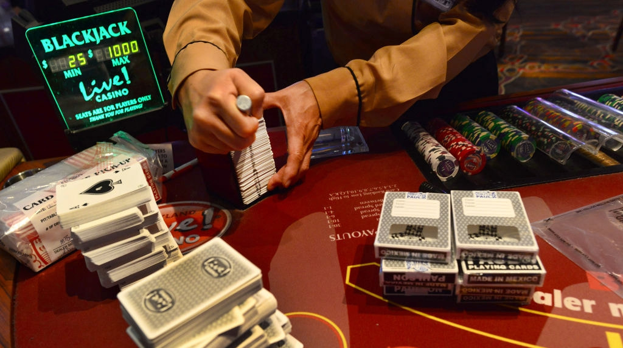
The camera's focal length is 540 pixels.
<question>Guess how far the clear plastic chip tube seen at <544, 134> is from the lens. A rough figure will do.</question>
<answer>It's 65 centimetres away.</answer>
<question>Less than 20 centimetres between the lens and the playing card seen at <120, 232>? (Y/N)</question>
<answer>N</answer>
<question>Check the photo: how much farther is the spot at pixel <465, 82> than the sealed card deck box seen at <492, 226>? A rough figure will do.</question>
<answer>By about 35 centimetres.</answer>
<question>Range to the spot at pixel <303, 232>? A rough figure will do.</question>
<answer>That's 56 centimetres.</answer>
<question>What's the depth of the spot at pixel <601, 258> in this frame? A rough figure will do.</question>
<answer>It's roughly 49 centimetres from the lens.</answer>
<question>depth from camera for the spot at pixel <443, 156>
A rough figure will do.</question>
<answer>61 centimetres.</answer>
<question>How far is the sealed card deck box seen at <492, 226> away from the clear plastic chip tube seen at <544, 134>? A rough figure will do.</question>
<answer>24 centimetres or so.</answer>
<question>How far does the playing card seen at <120, 232> sit from the spot at pixel <601, 258>? A rough figure will do.</question>
<answer>The distance is about 43 centimetres.</answer>
